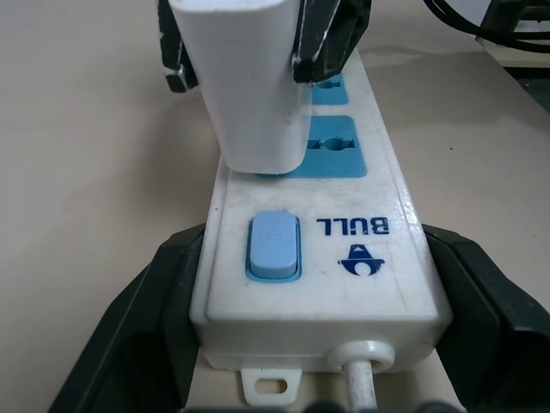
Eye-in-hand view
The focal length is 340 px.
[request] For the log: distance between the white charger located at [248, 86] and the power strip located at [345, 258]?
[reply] Approx. 4.5 centimetres
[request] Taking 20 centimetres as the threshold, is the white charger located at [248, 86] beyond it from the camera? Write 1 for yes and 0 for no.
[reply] 0
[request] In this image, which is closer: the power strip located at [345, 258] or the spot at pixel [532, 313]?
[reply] The spot at pixel [532, 313]
